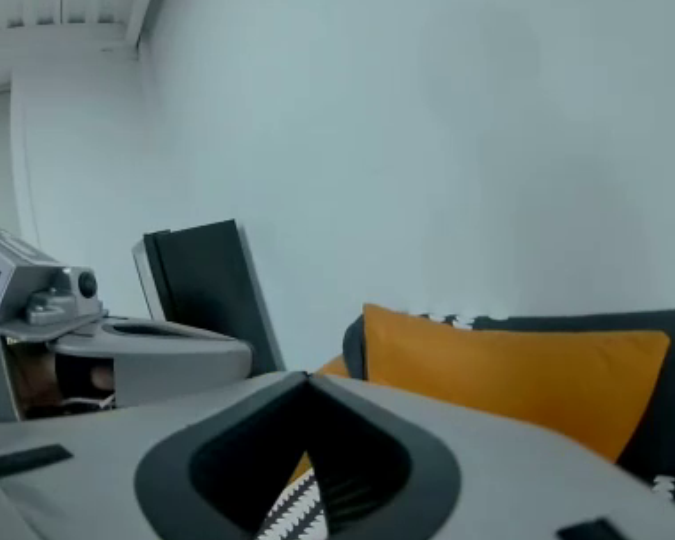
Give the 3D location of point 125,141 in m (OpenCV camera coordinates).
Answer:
(-1.441, -0.848, 1.361)

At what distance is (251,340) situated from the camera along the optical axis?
1.07 meters

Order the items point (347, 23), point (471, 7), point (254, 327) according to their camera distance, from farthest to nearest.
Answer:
1. point (254, 327)
2. point (347, 23)
3. point (471, 7)

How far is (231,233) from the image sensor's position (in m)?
1.06

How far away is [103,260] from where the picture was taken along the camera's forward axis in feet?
4.35

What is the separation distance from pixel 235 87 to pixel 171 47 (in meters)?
0.87

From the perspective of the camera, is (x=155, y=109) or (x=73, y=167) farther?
(x=155, y=109)

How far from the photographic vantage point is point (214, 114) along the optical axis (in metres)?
0.97

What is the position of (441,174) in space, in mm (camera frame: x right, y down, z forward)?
(215, -188, 510)

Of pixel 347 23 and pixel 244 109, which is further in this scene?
pixel 244 109

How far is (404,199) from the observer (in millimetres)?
584

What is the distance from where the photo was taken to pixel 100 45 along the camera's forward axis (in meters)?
1.07

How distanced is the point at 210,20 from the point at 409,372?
1499mm

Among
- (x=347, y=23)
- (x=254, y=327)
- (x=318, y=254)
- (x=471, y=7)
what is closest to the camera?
(x=471, y=7)

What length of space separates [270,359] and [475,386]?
0.87 meters

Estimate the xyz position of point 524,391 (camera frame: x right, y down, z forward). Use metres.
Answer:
(0.298, 0.199, 0.376)

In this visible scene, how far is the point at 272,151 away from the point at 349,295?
528 mm

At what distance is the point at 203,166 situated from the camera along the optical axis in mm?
1126

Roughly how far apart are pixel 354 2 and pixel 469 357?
81.9 cm

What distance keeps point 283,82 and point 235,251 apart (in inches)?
26.72

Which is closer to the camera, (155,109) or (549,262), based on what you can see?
(549,262)

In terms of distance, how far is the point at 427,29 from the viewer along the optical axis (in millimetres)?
410

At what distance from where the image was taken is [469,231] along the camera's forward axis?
0.51m
